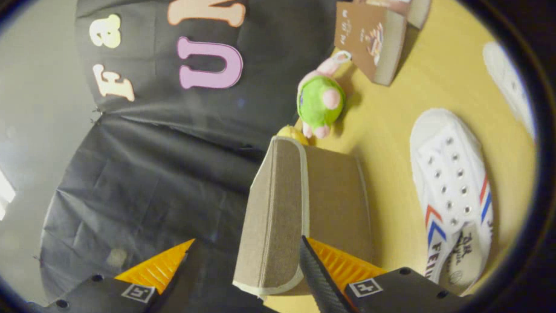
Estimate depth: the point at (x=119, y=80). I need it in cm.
That's 80.8 cm.
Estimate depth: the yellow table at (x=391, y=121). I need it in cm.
That's 29.4 cm.
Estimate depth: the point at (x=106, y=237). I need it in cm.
That's 60.2 cm.
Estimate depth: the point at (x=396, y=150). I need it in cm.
That's 27.8 cm.
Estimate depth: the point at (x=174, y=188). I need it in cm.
That's 87.6 cm.
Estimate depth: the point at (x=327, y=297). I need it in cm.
That's 7.2 cm.
